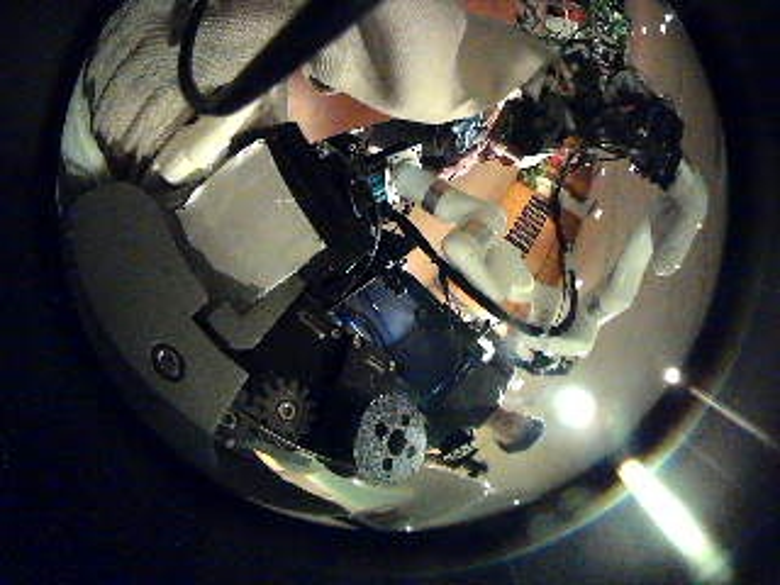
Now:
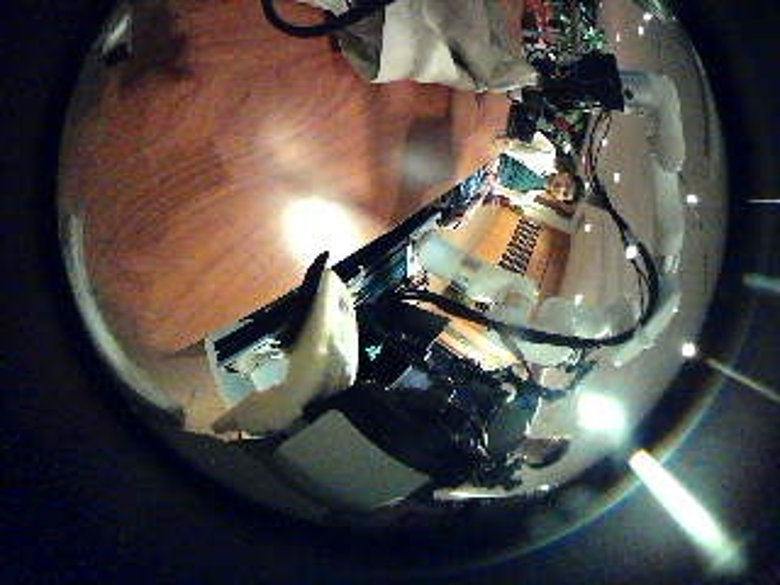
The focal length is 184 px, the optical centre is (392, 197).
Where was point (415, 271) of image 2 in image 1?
[394, 196]
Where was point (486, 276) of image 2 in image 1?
[453, 199]
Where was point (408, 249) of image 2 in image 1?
[385, 171]
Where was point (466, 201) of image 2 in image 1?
[462, 150]
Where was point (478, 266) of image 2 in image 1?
[447, 190]
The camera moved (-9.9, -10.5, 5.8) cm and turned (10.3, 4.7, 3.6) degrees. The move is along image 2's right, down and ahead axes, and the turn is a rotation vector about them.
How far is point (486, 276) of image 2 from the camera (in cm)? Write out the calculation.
In image 1: (453, 199)
Lens distortion: too large to triangulate
Depth by eye ≈ 36.4 cm
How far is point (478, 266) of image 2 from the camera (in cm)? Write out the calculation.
In image 1: (447, 190)
Lens distortion: too large to triangulate
Depth by eye ≈ 38.5 cm
